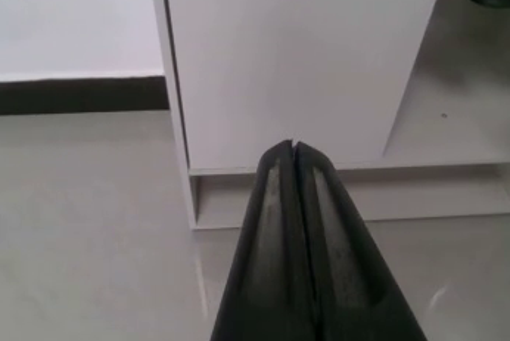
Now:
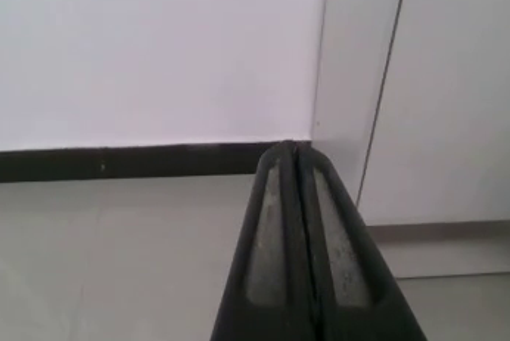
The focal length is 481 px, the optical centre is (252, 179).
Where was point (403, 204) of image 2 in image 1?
[235, 150]
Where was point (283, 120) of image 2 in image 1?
[150, 53]
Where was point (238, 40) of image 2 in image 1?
out of view
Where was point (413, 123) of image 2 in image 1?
[214, 62]
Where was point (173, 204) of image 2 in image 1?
[37, 144]
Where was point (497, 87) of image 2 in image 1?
[304, 21]
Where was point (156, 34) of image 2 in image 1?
out of view
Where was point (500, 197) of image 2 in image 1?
[346, 143]
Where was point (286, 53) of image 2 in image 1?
out of view
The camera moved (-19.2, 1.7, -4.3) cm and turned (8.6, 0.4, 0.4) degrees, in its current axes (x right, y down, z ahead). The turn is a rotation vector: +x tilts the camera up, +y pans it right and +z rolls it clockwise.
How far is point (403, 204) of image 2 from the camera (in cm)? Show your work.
Match in image 1: (235, 150)
Lens distortion: small
Corrected for the turn = (235, 150) rotated by (-8.6, -0.4, -0.4) degrees = (232, 222)
Shift in x = 232 − 403 = -171 px
Pixels from centre = 232 − 252 = -20 px
Depth = (focal length × move right − pixels from centre × move ahead) / shift = (481 × (-19.2) − (-20) × (-4.3)) / (-171) = (-9235.2 − 86) / (-171) = -9321.2 / (-171) = 54.5 cm
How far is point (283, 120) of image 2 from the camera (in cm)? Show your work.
Match in image 1: (150, 53)
Lens distortion: small
Corrected for the turn = (150, 53) rotated by (-8.6, -0.4, -0.4) degrees = (149, 128)
Shift in x = 149 − 283 = -134 px
Pixels from centre = 149 − 252 = -103 px
Depth = (focal length × move right − pixels from centre × move ahead) / shift = (481 × (-19.2) − (-103) × (-4.3)) / (-134) = (-9235.2 − 442.9) / (-134) = -9678.1 / (-134) = 72.2 cm
